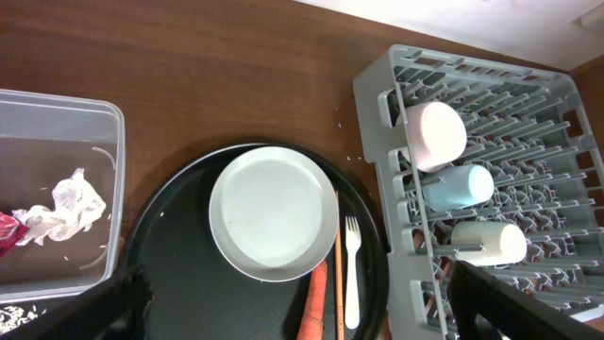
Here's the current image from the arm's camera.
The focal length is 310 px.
**Question:** how far up or down should you move the gripper, in its own frame, to line up on the carrot seen at [311, 326]?
**Answer:** 28.3 centimeters down

**Question:** Along the approach vector, what's the offset from the TCP to the white tissue seen at [80, 206]?
**Answer:** 22.4 centimeters

**Question:** what's the forward distance to the carrot seen at [311, 326] from the fingertips along the gripper's pointing direction
**Answer:** 19.6 centimeters

**Question:** Please find the distance between the chopstick and the gripper's fingertips.
**Answer:** 37.8 centimeters

**Question:** How far left/right must the TCP travel to sit in line with the carrot seen at [311, 326]?
**Answer:** 1.2 centimeters to the right

**Question:** Would you say the white tissue seen at [80, 206] is left or right of the gripper?
**Answer:** Left

